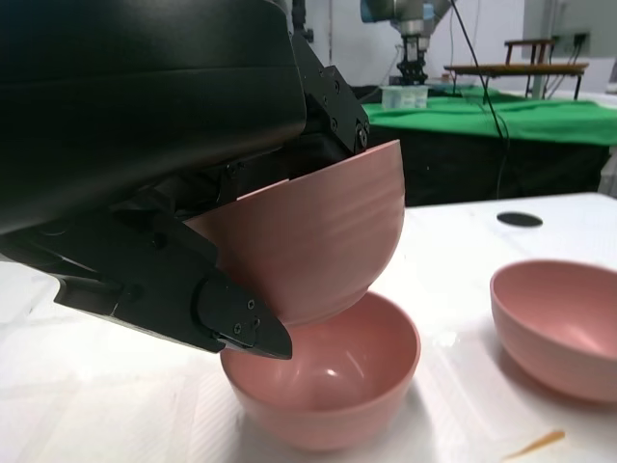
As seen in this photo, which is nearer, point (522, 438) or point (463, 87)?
point (522, 438)

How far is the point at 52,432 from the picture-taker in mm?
242

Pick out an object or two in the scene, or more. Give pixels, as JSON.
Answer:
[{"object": "tilted bowl", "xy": [318, 242]}]

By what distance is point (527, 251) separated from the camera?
0.451m

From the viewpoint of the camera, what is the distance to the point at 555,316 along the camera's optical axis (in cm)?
30.5

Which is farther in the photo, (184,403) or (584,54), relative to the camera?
(584,54)

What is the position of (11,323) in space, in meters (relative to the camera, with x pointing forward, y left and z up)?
(0.354, 0.284, -0.086)

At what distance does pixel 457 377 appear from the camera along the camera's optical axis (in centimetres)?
27.4

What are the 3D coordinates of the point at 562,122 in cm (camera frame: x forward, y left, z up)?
(83.9, -55.1, 24.1)

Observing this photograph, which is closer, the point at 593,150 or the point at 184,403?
the point at 184,403

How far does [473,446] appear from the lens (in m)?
0.223

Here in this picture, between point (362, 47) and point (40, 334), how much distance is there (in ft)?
6.013

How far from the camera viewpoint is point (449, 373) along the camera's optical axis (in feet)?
0.909

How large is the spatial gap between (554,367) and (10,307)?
0.476 metres

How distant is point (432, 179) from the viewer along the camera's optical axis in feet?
2.854

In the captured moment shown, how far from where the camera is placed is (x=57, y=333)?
0.339 meters

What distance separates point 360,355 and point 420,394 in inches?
1.89

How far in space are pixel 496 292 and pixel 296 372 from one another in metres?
0.159
